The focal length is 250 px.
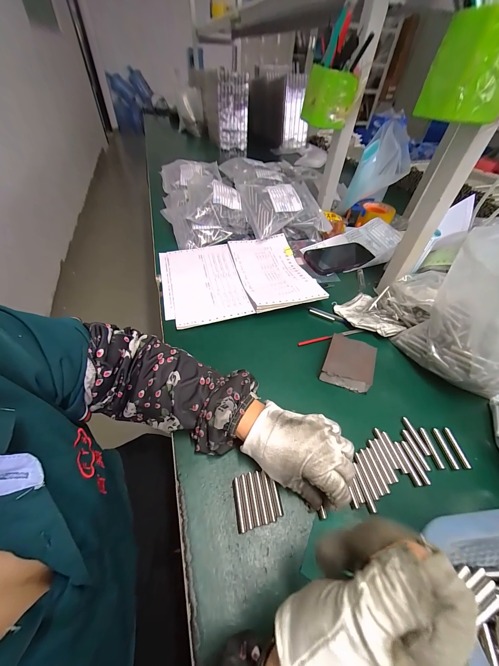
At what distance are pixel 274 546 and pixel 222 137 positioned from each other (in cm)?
179.5

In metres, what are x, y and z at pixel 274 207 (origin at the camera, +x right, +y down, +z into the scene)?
(0.059, -0.295, 0.592)

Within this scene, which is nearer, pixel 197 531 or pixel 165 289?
pixel 197 531

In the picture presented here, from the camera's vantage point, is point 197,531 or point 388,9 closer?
point 197,531

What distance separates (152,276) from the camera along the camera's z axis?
8.893 ft

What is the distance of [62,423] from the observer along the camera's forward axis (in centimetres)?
22.1

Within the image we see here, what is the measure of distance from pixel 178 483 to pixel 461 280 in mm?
416

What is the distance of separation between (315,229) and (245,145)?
122.7cm

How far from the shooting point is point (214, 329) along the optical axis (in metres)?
0.441

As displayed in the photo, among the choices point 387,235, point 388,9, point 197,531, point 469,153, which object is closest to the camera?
point 197,531

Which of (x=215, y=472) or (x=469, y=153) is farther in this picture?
(x=469, y=153)

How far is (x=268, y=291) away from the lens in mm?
493

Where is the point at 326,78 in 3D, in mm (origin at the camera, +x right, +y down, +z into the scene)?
(139, -461, 454)

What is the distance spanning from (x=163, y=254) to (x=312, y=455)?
1.663 feet

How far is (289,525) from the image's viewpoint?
0.254m

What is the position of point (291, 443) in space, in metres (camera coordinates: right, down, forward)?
(0.042, 0.110, 0.251)

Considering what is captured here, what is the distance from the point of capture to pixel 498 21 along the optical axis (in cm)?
23.4

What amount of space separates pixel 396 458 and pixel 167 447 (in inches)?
14.43

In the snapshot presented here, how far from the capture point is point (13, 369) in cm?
19.3

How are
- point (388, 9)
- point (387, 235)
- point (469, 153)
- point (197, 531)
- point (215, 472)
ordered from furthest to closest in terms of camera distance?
1. point (387, 235)
2. point (388, 9)
3. point (469, 153)
4. point (215, 472)
5. point (197, 531)

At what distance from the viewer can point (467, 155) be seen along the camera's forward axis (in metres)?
0.335

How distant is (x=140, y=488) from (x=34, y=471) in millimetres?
302

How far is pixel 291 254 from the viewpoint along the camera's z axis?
587 mm
